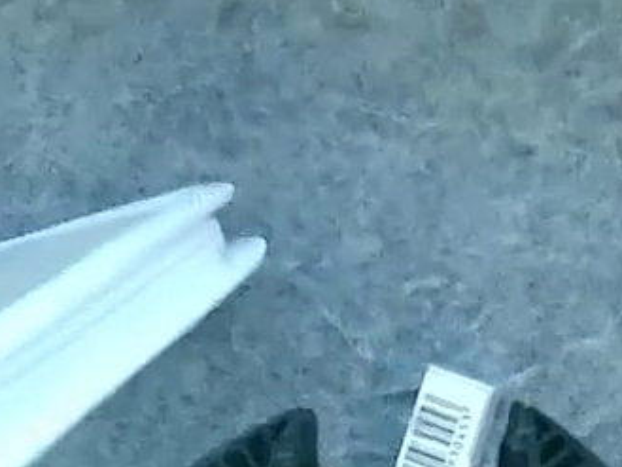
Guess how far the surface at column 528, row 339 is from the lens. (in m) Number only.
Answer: 0.193
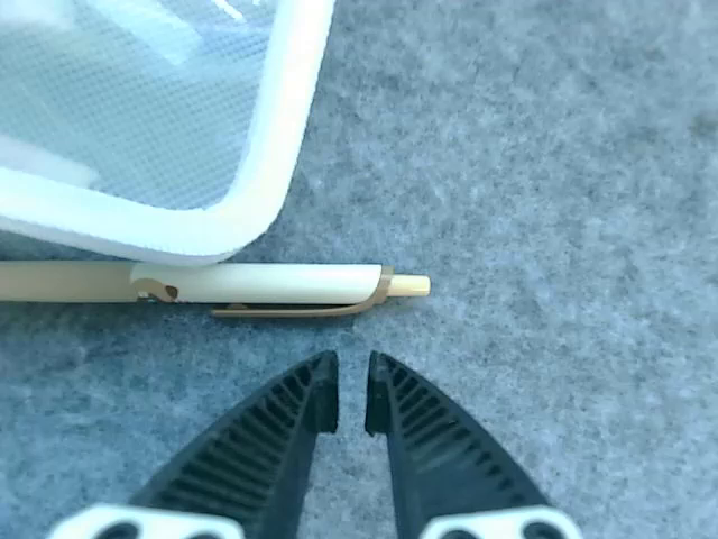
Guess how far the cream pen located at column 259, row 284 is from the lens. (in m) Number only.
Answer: 0.129
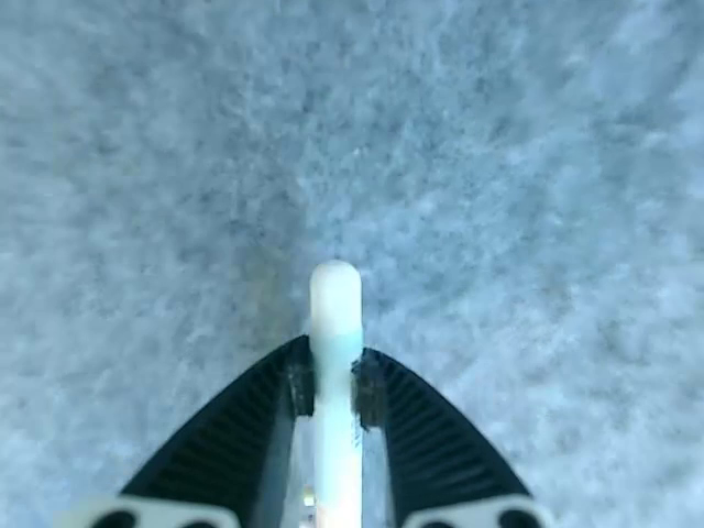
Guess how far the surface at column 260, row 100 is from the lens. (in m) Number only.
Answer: 0.109
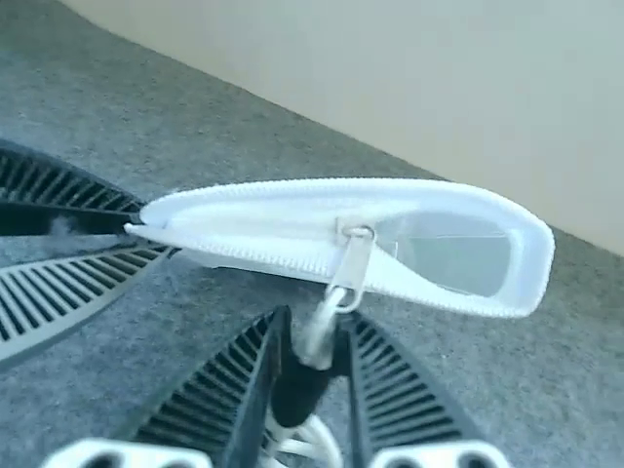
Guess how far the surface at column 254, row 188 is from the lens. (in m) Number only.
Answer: 0.137
